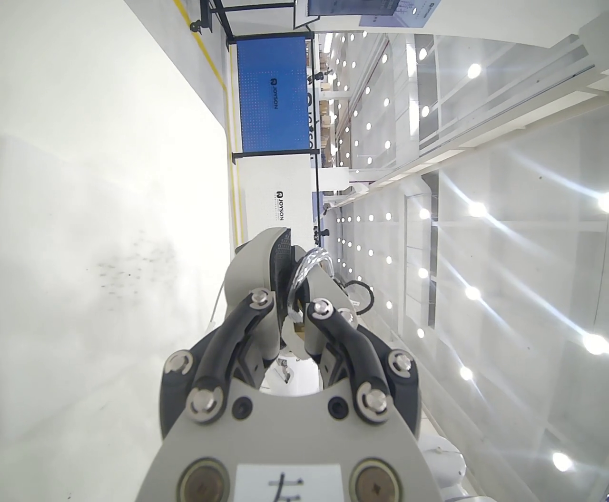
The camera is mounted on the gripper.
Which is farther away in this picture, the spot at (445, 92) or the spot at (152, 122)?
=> The spot at (445, 92).
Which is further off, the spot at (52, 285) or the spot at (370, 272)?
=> The spot at (370, 272).
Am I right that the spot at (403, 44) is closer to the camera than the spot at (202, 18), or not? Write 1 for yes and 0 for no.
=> 0
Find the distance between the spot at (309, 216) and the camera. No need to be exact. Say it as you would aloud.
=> Ten feet.
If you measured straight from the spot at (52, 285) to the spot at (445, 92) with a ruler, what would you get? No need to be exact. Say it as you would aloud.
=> Twenty-seven feet.
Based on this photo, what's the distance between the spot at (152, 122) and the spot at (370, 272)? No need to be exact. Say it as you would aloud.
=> Thirty feet.
